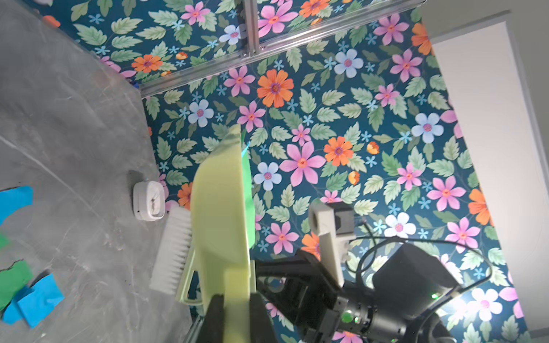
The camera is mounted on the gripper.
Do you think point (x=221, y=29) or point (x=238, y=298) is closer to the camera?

In the depth comparison of point (x=221, y=29) and point (x=238, y=298), the closer one is point (x=238, y=298).

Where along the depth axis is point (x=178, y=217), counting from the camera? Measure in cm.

In this image, the depth of point (x=178, y=217) is roughly 28 centimeters.

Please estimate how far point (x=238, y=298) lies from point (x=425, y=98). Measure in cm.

The direct distance between point (x=238, y=298) and point (x=425, y=98) works out to 90 centimeters.

